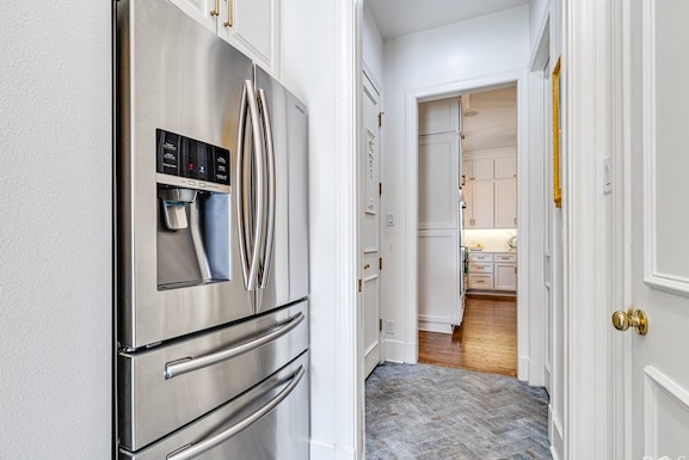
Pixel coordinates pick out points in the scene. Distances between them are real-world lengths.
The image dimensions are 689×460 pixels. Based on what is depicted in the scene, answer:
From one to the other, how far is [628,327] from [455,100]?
3.28 m

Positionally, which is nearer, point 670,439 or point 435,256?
point 670,439

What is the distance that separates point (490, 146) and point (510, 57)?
427 cm

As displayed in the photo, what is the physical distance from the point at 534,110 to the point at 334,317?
2245 millimetres

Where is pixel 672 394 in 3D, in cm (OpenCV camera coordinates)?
(73, 37, 72)

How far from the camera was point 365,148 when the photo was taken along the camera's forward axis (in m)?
2.49

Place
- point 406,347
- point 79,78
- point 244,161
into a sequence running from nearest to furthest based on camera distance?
point 79,78, point 244,161, point 406,347

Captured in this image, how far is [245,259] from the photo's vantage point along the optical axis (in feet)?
3.56

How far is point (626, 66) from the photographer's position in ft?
3.11

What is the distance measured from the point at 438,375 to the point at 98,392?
2488 mm

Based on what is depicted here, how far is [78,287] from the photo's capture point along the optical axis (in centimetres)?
69

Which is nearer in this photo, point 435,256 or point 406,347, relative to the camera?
point 406,347

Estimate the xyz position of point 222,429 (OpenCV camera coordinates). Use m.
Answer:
(-0.38, 0.62, 0.98)

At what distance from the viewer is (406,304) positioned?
9.63 ft

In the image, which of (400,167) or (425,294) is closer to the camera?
(400,167)

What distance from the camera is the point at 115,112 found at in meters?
0.78

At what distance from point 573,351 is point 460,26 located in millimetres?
2761

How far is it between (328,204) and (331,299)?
1.42 ft

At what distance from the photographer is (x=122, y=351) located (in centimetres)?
77

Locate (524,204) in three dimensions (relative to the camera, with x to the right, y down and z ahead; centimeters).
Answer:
(140, -19, 257)

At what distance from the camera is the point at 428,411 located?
6.91 ft

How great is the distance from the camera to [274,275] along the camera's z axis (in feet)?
4.05

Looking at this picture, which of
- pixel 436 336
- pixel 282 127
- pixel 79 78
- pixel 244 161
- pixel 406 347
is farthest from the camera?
pixel 436 336
